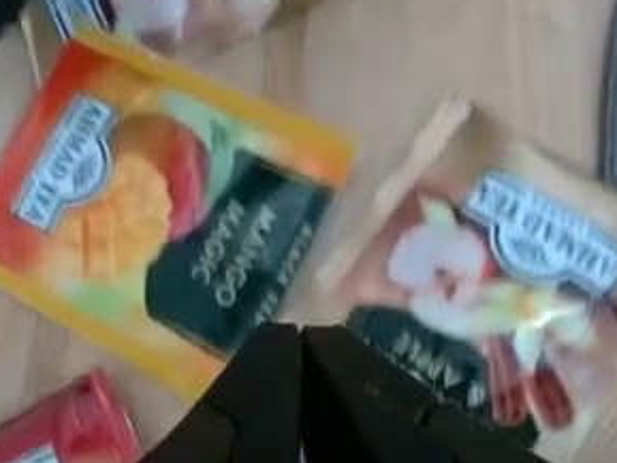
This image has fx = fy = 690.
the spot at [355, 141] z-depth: 16.0 cm
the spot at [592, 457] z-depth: 14.3 cm
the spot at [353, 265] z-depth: 15.2 cm
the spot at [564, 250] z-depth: 15.0 cm
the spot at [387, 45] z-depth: 16.6 cm
